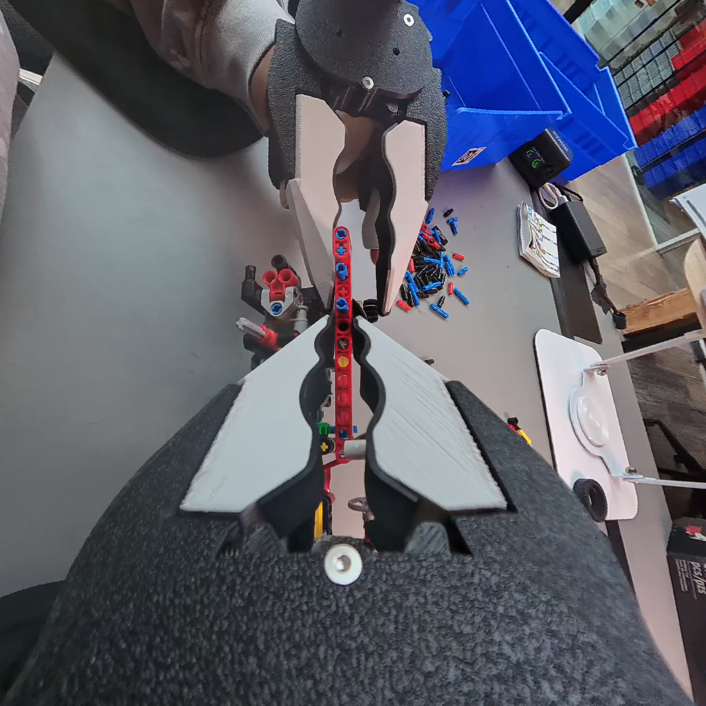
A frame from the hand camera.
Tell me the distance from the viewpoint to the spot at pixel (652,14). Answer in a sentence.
It's 3.871 m away.
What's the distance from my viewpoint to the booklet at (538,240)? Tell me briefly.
Roughly 0.489 m from the viewpoint.
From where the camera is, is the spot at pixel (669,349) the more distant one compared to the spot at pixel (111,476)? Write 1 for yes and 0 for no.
1
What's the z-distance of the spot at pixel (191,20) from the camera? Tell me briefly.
Around 0.204 m.
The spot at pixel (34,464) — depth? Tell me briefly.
Close to 0.161 m.
